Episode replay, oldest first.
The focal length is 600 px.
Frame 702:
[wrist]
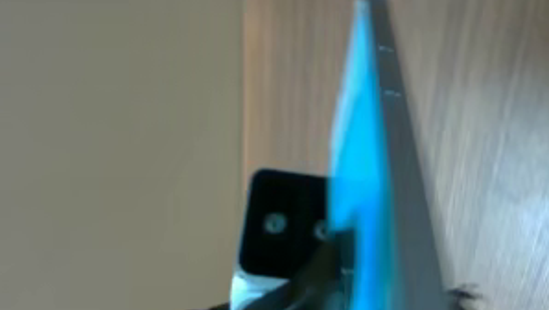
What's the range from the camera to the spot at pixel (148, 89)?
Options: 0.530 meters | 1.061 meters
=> 0.530 meters
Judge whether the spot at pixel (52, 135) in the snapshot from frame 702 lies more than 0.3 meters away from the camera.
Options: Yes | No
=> Yes
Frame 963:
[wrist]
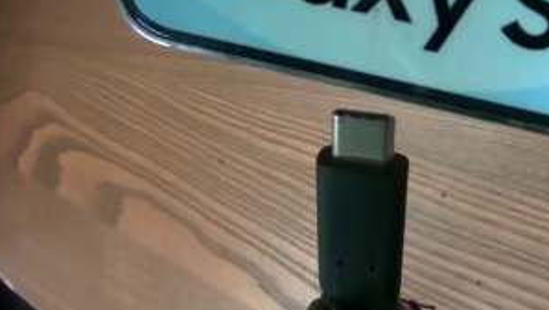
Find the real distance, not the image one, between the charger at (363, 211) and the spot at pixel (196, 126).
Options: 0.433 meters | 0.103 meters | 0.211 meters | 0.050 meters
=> 0.433 meters
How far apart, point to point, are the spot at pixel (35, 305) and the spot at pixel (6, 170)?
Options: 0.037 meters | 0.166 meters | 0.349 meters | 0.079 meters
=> 0.166 meters
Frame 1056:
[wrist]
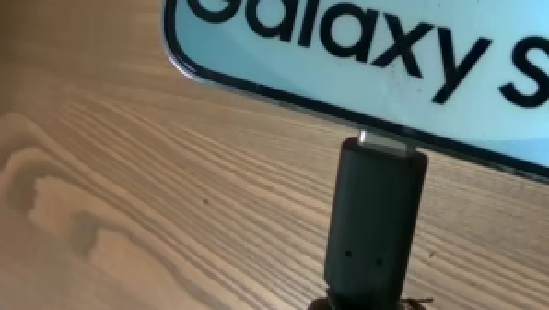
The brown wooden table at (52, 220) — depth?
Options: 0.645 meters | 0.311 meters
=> 0.645 meters
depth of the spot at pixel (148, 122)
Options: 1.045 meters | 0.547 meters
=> 0.547 meters
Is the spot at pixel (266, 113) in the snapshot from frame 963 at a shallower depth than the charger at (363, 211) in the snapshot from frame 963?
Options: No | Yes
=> No
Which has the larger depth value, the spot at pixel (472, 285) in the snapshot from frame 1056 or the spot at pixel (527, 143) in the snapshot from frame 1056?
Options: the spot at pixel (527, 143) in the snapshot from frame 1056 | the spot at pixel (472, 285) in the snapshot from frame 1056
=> the spot at pixel (472, 285) in the snapshot from frame 1056
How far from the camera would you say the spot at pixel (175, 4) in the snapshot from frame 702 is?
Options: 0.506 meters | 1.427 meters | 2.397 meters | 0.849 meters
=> 0.506 meters
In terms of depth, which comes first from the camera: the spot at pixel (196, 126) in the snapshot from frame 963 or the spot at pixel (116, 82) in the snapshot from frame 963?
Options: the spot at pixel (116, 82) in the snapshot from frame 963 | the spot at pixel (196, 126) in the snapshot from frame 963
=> the spot at pixel (196, 126) in the snapshot from frame 963
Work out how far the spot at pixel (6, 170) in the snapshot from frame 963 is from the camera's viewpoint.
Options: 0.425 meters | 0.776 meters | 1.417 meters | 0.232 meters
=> 0.776 meters
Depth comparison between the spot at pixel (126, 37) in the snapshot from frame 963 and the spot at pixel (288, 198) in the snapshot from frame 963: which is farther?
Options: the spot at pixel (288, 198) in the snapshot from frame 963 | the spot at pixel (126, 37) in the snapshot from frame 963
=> the spot at pixel (126, 37) in the snapshot from frame 963
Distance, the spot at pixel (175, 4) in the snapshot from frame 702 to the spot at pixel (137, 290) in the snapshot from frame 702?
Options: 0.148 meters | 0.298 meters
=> 0.298 meters
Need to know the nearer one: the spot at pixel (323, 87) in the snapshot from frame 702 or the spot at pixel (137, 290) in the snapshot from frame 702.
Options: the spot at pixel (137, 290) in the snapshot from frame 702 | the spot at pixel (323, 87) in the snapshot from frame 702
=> the spot at pixel (323, 87) in the snapshot from frame 702
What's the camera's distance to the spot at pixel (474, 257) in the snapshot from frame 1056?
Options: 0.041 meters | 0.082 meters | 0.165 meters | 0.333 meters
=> 0.333 meters
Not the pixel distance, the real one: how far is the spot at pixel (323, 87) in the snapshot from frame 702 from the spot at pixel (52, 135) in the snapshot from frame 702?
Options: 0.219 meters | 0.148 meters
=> 0.219 meters
